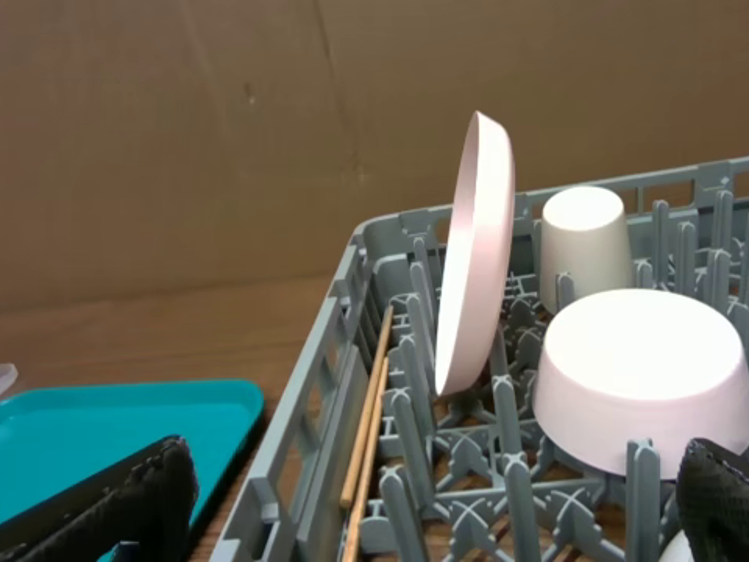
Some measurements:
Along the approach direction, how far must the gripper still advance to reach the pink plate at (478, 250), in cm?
16.4 centimeters
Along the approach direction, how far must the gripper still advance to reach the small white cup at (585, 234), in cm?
26.0 centimeters
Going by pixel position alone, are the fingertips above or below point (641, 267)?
Below
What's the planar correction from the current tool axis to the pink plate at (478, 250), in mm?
Right by 21 millimeters; down by 21 millimeters
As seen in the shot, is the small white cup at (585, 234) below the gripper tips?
No
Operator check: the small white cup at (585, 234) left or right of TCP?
Right
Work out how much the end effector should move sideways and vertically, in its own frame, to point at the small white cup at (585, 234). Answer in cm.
Right by 10.3 centimeters; down by 4.7 centimeters
